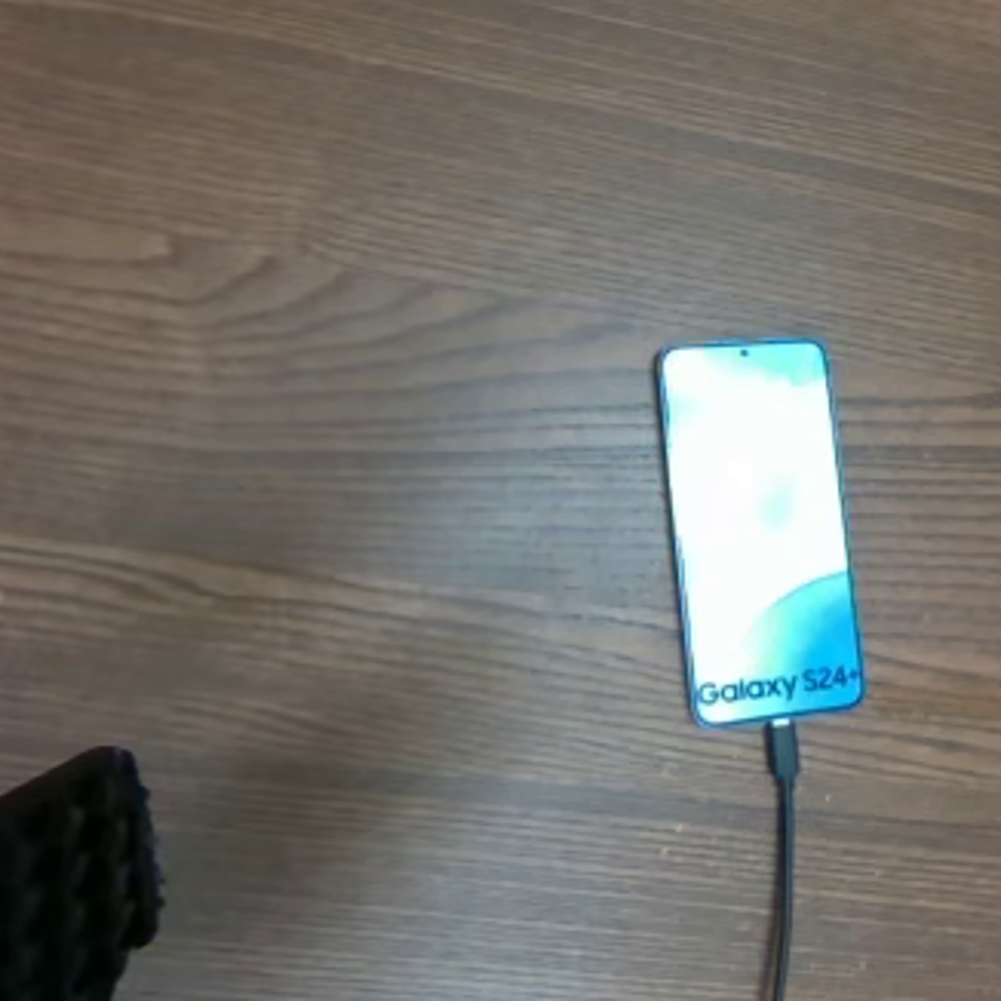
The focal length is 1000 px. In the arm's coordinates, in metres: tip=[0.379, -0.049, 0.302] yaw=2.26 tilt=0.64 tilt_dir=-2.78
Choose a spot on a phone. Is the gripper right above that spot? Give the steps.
Phone: at (741, 388)
Where the gripper would land: (446, 642)
Offset right in the image ≈ 0.118 m
Offset up in the image ≈ 0.106 m
Image right, in the arm's axes = (cos(yaw), sin(yaw)) = (cos(2.26), sin(2.26)) = (-0.636, 0.772)
Image up, in the arm's axes = (-sin(yaw), cos(yaw)) = (-0.772, -0.636)
Move = offset right × image right + offset up × image up = 0.118 × (-0.636, 0.772) + 0.106 × (-0.772, -0.636) = (-0.157, 0.024) m
Target = tip + move = (0.379, -0.049) + (-0.157, 0.024) = (0.222, -0.025) m
Distance to move = √((-0.157)² + 0.024²) = 0.159 m
Lined up (within 0.02 m)? 0.159 ≥ 0.02, so no
